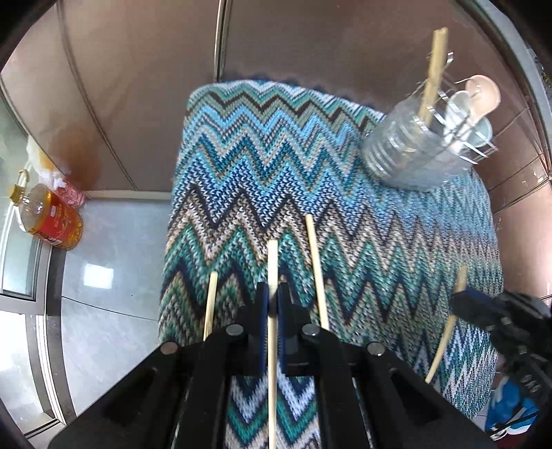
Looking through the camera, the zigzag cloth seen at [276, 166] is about 195 millimeters away.
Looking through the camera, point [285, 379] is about 139 millimeters away.
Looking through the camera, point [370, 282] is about 180 millimeters away.
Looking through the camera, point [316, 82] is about 248 millimeters away.
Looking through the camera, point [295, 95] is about 239 millimeters away.
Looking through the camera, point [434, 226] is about 223 millimeters away.
